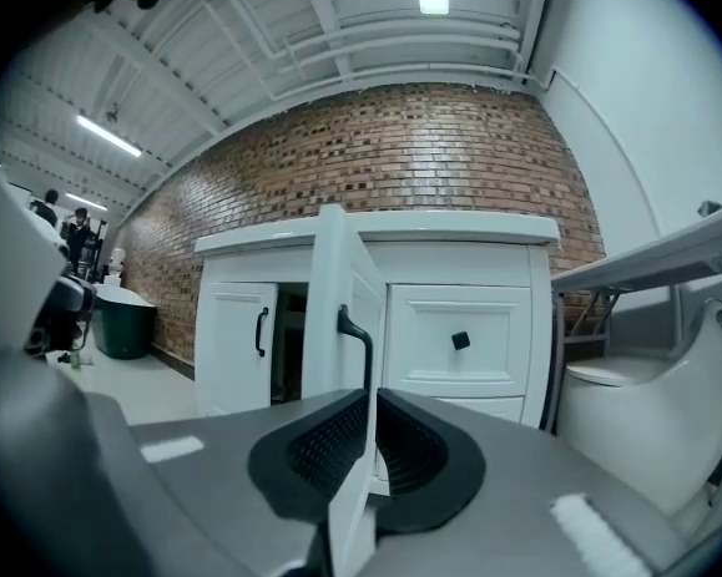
Work out how far the surface at (495, 142) is from the camera's viewpoint. Reply in plain English.
Answer:
Looks like 790 millimetres.
What is the distance between the camera and the surface at (459, 214)? Reply in plain English.
Answer:
Roughly 320 millimetres.
depth check: the surface at (453, 242) vs the surface at (536, 193), which is farther
Reply in plain English.
Answer:
The surface at (536, 193) is deeper.
Camera-to-surface at (251, 358) range? Reply in plain English.
Answer:
Maybe 434 millimetres.
distance from camera to the surface at (403, 293)? Reply in plain English.
Answer:
Maybe 354 millimetres.
Distance between the surface at (251, 358) and the surface at (495, 142) please
Reply in plain English.
Answer:
Around 1518 millimetres, point to point.
Looking at this photo, what's the depth of the surface at (397, 466)? Reply in plain English.
Answer:
72 millimetres from the camera.
need distance the surface at (459, 214) to the surface at (536, 193)
Reply in plain English.
Answer:
About 866 millimetres.
